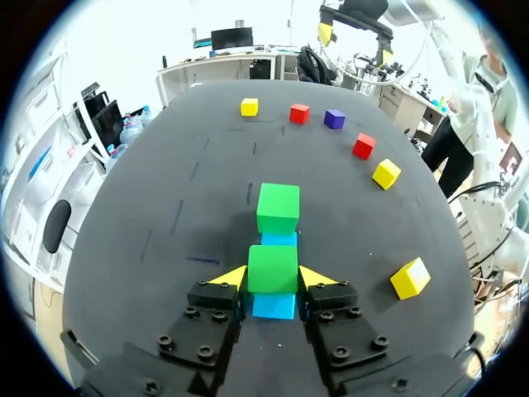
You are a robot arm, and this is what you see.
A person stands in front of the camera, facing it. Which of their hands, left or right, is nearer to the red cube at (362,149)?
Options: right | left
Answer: left
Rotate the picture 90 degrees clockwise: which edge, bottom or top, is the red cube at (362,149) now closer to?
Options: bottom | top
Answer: bottom
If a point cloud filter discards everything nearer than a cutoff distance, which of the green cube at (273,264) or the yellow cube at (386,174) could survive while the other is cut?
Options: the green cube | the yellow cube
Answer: the yellow cube
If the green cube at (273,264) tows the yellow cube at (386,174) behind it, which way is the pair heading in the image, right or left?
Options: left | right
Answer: left
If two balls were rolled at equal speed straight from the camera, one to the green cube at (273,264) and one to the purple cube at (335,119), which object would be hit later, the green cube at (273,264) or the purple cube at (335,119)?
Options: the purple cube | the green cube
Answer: the purple cube
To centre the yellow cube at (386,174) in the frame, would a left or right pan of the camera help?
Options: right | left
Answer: right
